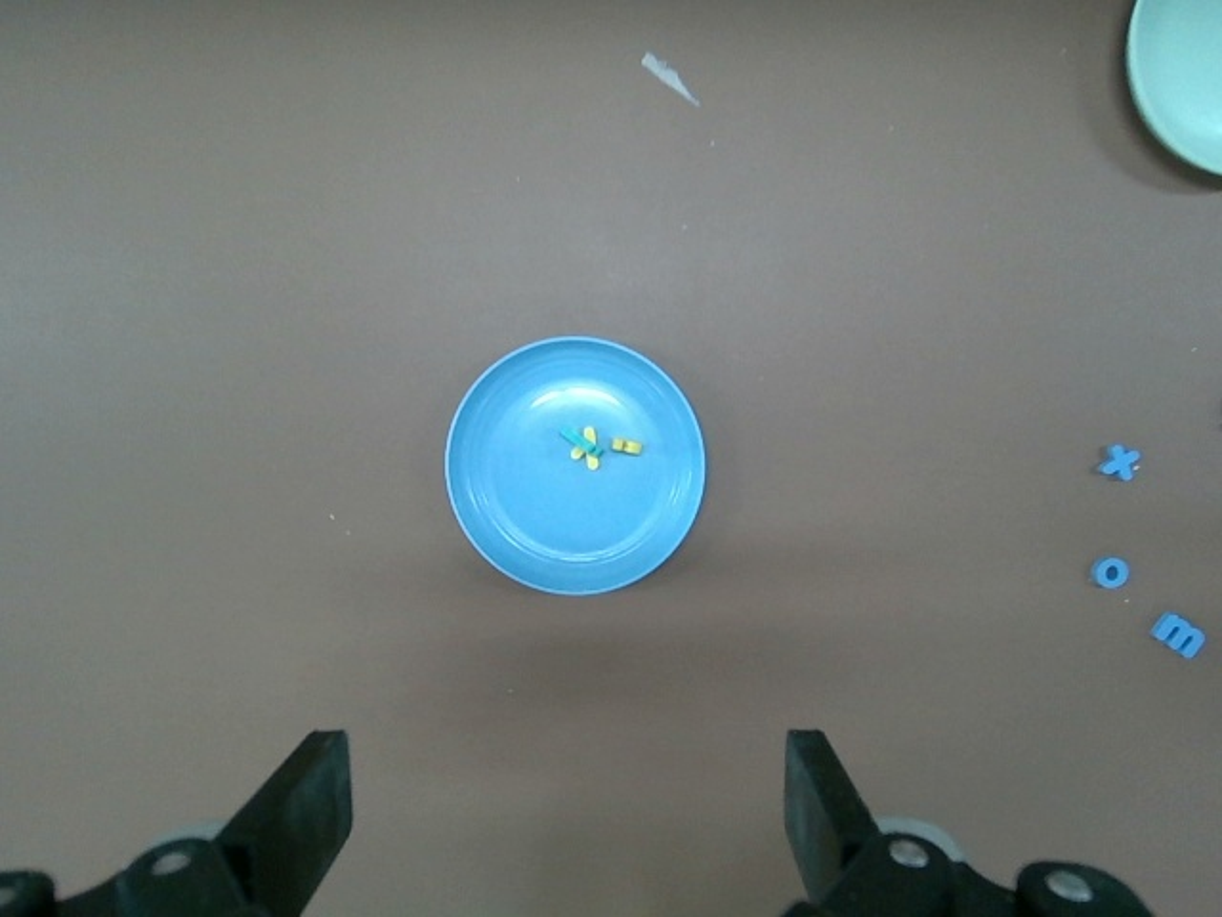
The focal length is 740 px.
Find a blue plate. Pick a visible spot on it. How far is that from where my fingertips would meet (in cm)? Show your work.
Where the fingertips would meet: pixel (570, 746), depth ≈ 16.4 cm
Blue plate: pixel (562, 526), depth ≈ 58.4 cm
Ahead = object depth − fingertip depth = 58.4 − 16.4 = 42.0 cm
Right of the fingertips ≈ -3.3 cm
Down from the fingertips ≈ -1.6 cm
Total distance = √(ahead² + right² + down²) = √(42.0² + (-3.3)² + (-1.6)²) = 42.2 cm
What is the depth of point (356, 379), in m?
0.584
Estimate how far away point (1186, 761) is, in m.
0.606
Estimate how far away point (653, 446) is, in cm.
57.6
